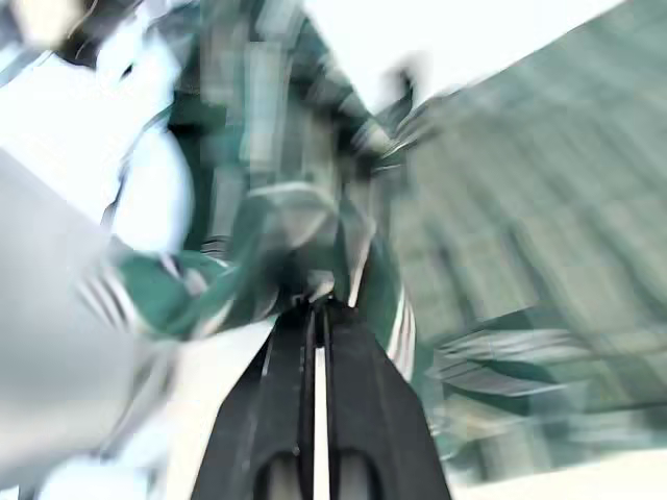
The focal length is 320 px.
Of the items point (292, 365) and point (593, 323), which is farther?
point (593, 323)

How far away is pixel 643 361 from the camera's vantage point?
155 mm

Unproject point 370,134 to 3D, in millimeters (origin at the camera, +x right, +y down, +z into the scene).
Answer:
(24, -83, 192)

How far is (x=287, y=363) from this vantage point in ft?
0.22

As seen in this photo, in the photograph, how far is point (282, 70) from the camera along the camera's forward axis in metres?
0.15

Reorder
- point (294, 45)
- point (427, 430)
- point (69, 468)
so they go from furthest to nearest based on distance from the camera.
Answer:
point (69, 468)
point (294, 45)
point (427, 430)

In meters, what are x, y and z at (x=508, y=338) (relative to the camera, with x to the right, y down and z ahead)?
(0.102, 0.038, 0.183)

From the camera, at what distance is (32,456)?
18.5 cm

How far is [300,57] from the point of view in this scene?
151 mm

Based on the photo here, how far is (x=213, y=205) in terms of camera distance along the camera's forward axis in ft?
0.49

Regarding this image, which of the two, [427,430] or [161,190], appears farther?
[161,190]

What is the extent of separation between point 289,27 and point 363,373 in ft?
0.52

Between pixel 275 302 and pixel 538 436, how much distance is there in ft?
0.52

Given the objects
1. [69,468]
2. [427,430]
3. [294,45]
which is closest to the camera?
[427,430]

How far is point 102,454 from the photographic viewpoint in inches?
8.43

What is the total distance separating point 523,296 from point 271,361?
0.576 feet

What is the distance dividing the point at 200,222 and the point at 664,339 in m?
0.23

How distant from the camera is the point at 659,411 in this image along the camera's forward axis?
5.71 inches

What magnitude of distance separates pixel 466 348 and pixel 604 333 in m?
0.07

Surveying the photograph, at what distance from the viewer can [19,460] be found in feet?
0.59

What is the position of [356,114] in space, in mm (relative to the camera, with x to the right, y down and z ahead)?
(14, -88, 176)

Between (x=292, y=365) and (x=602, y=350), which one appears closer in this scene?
(x=292, y=365)

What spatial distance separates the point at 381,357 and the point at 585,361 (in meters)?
0.16
